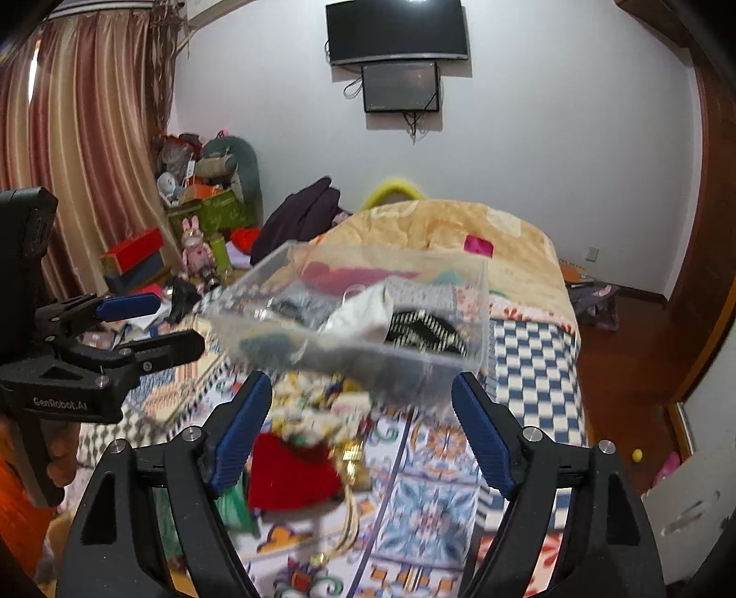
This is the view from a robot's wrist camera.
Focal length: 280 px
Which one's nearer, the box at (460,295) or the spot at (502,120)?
box at (460,295)
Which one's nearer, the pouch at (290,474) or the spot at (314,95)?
pouch at (290,474)
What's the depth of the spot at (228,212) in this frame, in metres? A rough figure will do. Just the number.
1.54
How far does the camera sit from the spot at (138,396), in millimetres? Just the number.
258
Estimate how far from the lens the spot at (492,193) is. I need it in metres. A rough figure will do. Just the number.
1.36
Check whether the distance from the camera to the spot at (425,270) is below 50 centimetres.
Yep.
